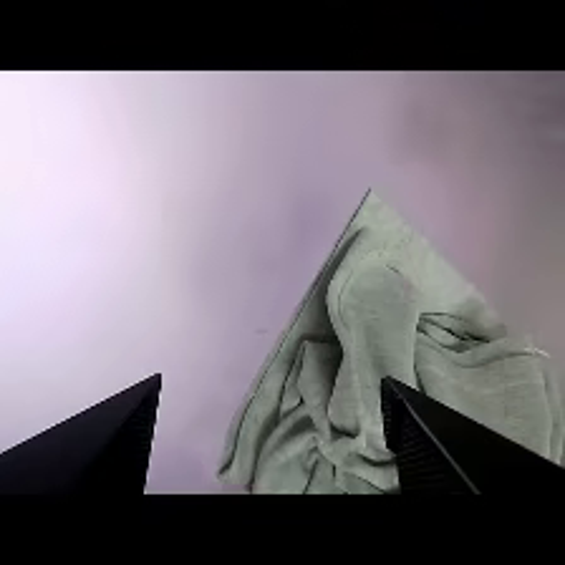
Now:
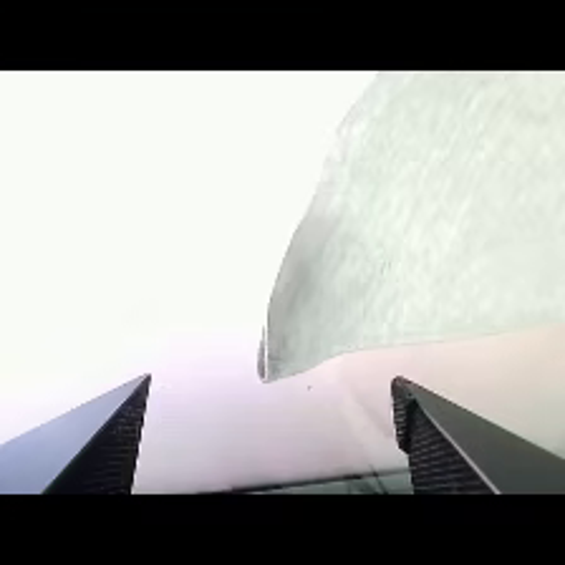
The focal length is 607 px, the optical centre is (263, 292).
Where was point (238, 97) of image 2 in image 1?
out of view
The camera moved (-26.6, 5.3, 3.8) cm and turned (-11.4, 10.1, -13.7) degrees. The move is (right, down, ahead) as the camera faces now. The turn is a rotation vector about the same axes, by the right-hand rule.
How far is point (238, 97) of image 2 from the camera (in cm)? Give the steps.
Same point in image 1: out of view, so can't triangulate
Estimated depth ≈ 16.2 cm
